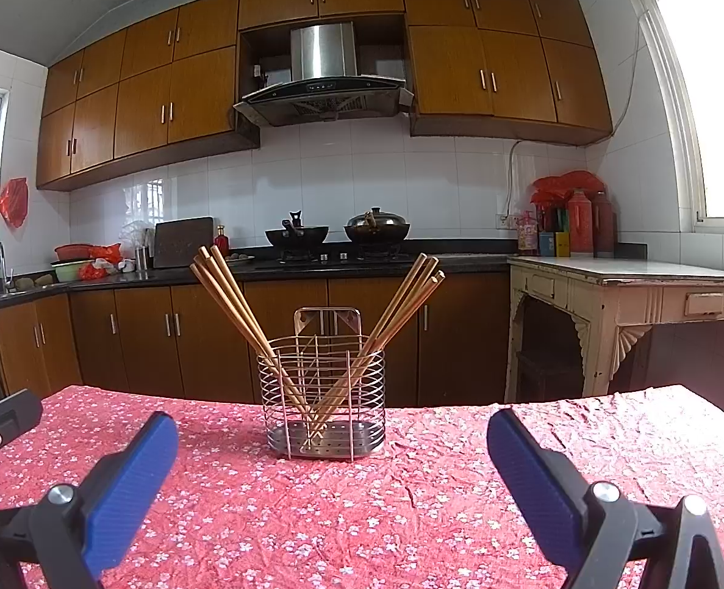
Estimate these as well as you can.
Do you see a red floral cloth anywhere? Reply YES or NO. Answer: YES
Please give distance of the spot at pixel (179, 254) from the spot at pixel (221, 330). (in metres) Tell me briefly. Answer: Approximately 0.78 m.
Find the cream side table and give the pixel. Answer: (640, 292)
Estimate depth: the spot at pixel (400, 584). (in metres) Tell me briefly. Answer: It's roughly 0.22 m from the lens.
